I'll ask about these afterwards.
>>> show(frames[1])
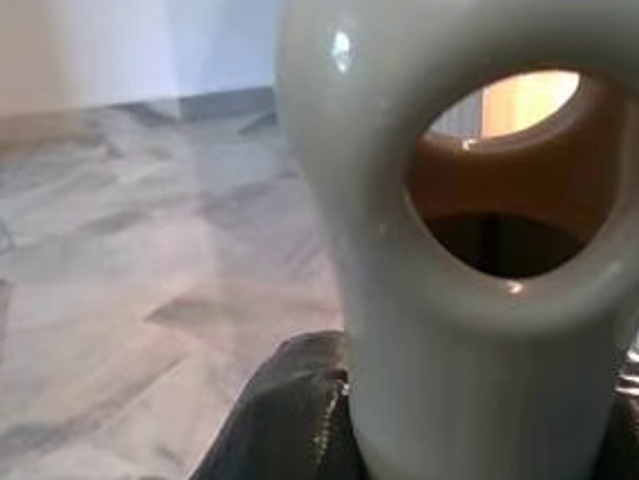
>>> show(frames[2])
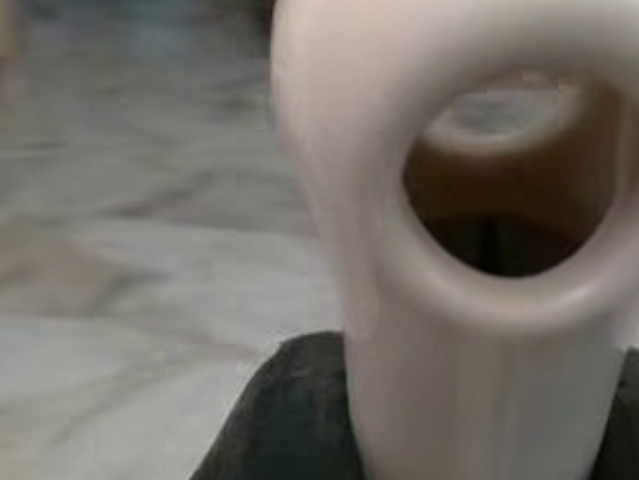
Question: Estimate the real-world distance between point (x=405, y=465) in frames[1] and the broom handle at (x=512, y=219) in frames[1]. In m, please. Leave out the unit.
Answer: 0.021

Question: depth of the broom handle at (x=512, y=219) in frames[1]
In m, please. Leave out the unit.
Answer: 0.065

